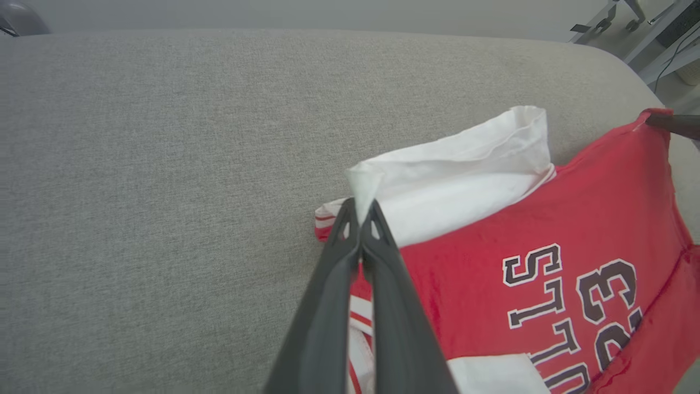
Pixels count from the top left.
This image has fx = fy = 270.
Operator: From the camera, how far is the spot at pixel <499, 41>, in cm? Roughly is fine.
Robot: around 40 cm
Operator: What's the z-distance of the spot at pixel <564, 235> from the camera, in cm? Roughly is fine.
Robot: around 24 cm
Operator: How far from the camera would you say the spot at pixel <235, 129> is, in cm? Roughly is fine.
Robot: around 21 cm
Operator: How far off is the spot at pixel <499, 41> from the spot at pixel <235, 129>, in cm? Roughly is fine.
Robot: around 41 cm
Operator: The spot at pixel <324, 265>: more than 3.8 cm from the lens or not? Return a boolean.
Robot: true
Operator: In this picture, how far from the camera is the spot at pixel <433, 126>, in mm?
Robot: around 263 mm
